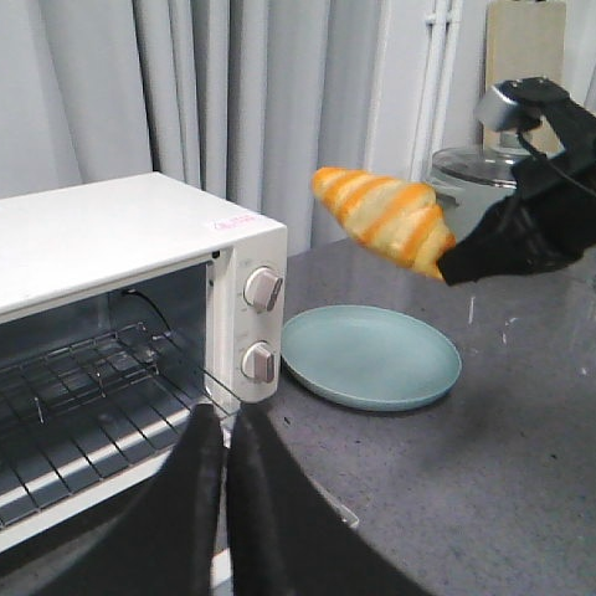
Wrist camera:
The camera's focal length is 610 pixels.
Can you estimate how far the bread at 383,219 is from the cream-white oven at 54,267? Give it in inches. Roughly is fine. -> about 10 inches
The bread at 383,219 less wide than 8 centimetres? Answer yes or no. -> yes
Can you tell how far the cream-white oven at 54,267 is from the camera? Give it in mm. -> about 429 millimetres
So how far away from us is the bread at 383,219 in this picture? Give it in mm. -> about 465 millimetres
